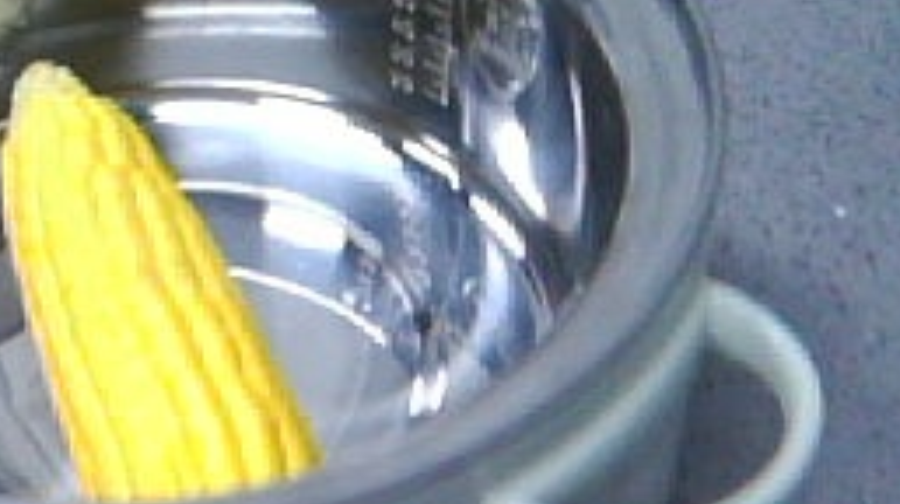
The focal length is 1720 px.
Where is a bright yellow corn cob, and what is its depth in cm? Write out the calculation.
Pixel: (180, 411)
Endpoints: (28, 315), (217, 252)
Size in pixels = sqrt((217 - 28)**2 + (315 - 252)**2) = 199 px
Real size ~ 4.5 cm
Distance = focal length * real size / size in pixels = 1720 * 4.5 / 199 = 38.9 cm
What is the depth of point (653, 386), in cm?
32.0
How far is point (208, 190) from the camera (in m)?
0.476
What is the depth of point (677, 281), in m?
0.315
